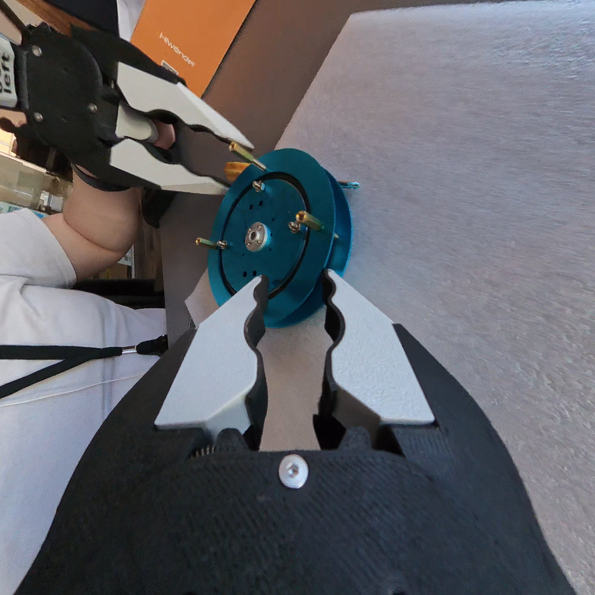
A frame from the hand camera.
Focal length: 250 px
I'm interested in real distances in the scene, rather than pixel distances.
[INFO] Euclidean distance the spot at pixel (501, 277) to the spot at pixel (248, 198): 16 cm.
[INFO] distance camera to the spot at pixel (400, 83): 15 cm.
[INFO] range to the spot at pixel (293, 29): 23 cm.
[INFO] depth order the spot at pixel (19, 269) vs the spot at pixel (248, 198) - farther: The spot at pixel (19, 269).
[INFO] the spot at pixel (363, 238) depth value: 15 cm.
